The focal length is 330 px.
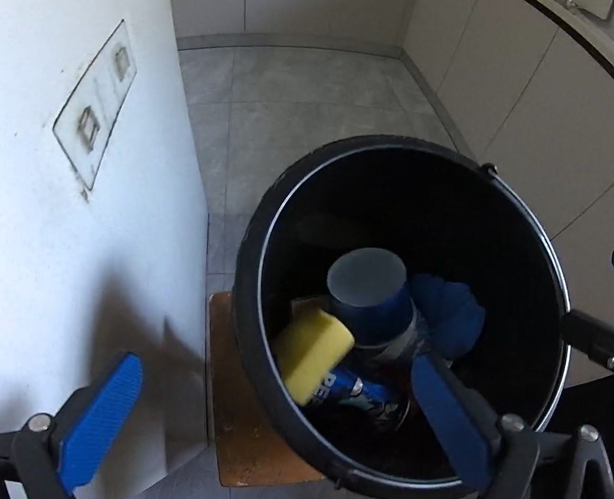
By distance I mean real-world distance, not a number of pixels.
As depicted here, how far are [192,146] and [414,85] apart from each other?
1272mm

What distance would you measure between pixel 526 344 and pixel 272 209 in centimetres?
21.6

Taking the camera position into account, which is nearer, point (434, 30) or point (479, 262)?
point (479, 262)

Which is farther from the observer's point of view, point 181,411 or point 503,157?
point 503,157

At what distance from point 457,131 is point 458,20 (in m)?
0.497

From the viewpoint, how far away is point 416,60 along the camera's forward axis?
1.403 meters

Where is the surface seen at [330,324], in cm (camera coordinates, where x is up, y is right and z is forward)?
(-5.4, 1.8, 22.9)

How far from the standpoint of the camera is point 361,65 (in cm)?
146.0

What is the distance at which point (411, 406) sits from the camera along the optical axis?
0.270 metres

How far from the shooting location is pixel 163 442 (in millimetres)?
342

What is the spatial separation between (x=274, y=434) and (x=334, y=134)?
3.507 feet

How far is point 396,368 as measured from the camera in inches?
11.43

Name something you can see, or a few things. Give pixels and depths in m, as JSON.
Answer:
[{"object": "black bin", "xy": [399, 229], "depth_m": 0.300}, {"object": "white wall", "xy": [19, 166], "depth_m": 0.114}, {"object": "brown board", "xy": [241, 430], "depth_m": 0.329}, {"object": "blue cloth", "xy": [450, 311], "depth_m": 0.275}]

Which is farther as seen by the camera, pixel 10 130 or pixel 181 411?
pixel 181 411

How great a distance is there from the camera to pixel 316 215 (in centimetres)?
24.5

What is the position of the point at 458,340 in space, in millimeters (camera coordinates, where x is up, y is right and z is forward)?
(-81, 141, 265)

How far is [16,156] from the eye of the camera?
11.0cm

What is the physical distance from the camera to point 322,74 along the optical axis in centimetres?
136.5
